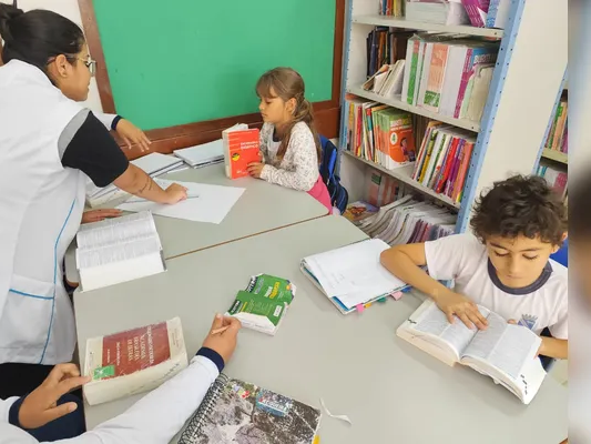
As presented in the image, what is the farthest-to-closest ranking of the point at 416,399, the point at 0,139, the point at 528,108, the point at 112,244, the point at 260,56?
the point at 260,56 → the point at 528,108 → the point at 112,244 → the point at 0,139 → the point at 416,399

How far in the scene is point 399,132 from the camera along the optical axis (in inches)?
86.0

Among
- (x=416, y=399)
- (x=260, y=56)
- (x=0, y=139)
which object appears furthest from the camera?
(x=260, y=56)

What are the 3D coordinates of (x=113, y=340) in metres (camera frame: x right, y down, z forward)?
(-0.37, 0.24, 0.90)

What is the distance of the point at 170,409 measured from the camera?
2.45 ft

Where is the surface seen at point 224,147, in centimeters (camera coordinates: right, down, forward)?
(-27, -29, 170)

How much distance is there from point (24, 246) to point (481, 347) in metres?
1.06

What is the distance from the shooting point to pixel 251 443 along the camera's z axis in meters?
0.72

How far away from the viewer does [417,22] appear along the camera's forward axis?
5.94 feet

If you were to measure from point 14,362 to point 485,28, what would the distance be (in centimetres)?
181

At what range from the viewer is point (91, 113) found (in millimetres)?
1064

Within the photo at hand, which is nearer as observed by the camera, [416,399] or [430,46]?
[416,399]

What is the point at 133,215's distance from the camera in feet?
4.44

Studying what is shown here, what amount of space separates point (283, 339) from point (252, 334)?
0.22 feet

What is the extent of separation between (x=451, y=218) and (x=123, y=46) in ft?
5.30

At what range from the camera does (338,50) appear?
224 cm

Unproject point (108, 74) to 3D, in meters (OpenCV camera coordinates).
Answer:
(-0.75, -0.59, 1.76)

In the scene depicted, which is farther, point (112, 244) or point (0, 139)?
point (112, 244)

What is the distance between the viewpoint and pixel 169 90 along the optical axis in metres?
1.91

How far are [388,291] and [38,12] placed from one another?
1121mm

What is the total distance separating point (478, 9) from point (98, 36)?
1377 mm

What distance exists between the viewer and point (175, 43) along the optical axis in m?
1.83

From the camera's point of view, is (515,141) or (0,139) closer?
(0,139)
